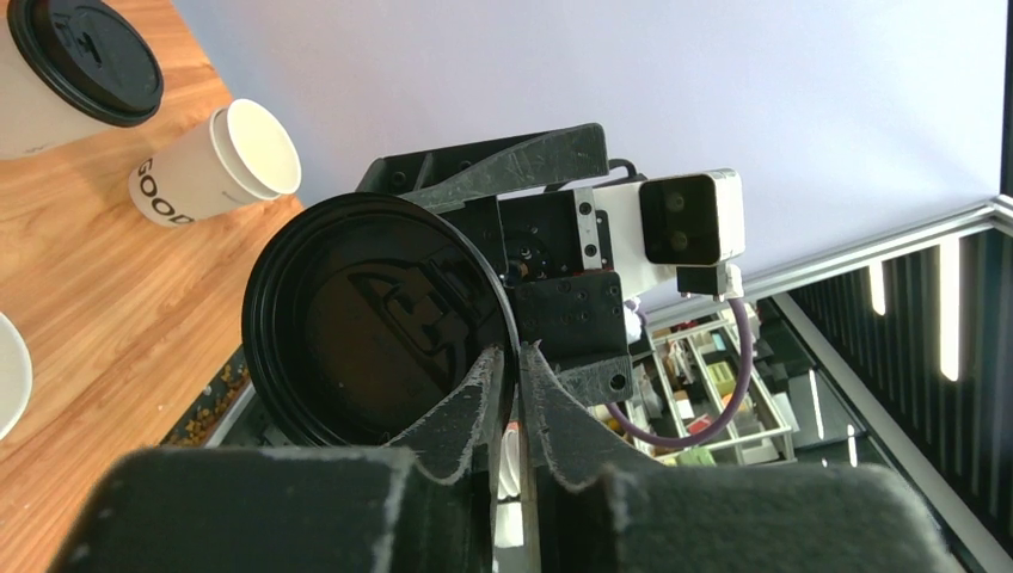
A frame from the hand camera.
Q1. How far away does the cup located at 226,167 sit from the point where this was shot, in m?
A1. about 0.429 m

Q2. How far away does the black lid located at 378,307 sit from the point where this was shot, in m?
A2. about 0.164 m

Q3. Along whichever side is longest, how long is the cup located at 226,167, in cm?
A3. about 14.6 cm

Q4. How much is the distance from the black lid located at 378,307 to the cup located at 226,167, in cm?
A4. about 34.8 cm

